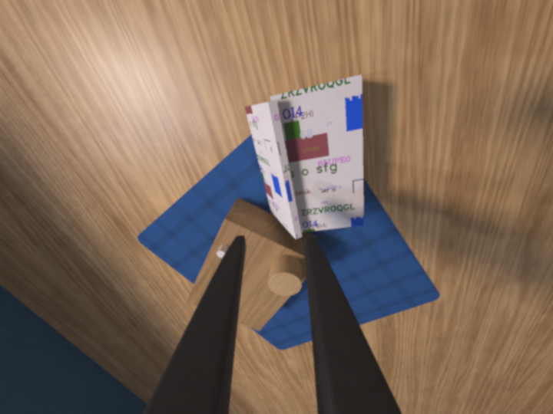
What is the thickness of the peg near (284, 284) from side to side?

about 4 cm

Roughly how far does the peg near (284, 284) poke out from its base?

about 3 cm

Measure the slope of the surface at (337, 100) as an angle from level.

about 0°

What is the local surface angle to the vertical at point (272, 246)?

about 88°

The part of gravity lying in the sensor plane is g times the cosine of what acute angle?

about 60°

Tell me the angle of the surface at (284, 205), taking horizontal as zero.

about 62°

